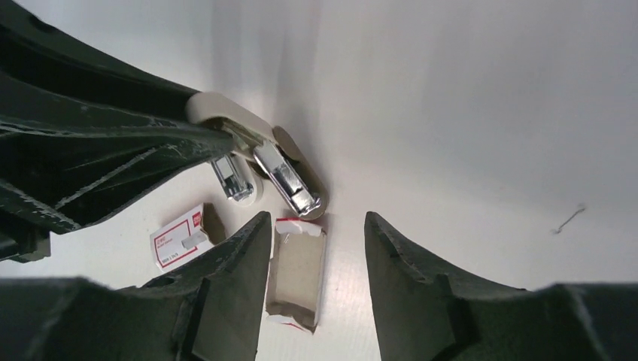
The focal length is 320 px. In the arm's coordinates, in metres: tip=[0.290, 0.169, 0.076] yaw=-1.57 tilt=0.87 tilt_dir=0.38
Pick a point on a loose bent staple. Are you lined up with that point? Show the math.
Loose bent staple: pixel (568, 218)
Going straight down, the gripper lands at: (361, 196)
Offset right in the image ~ 0.116 m
Offset up in the image ~ -0.006 m
Image right, in the arm's axes = (cos(yaw), sin(yaw)) = (cos(-1.57), sin(-1.57)) = (0.001, -1.000)
Image up, in the arm's axes = (-sin(yaw), cos(yaw)) = (1.000, 0.001)
Move = offset right * image right + offset up * image up = 0.116 * (0.001, -1.000) + (-0.006) * (1.000, 0.001) = (-0.006, -0.116) m
Goal = tip + move = (0.290, 0.169) + (-0.006, -0.116) = (0.284, 0.053) m
Length of the move = sqrt((-0.006)**2 + (-0.116)**2) = 0.116 m
Lined up (within 0.02 m)? 0.116 >= 0.02, so no
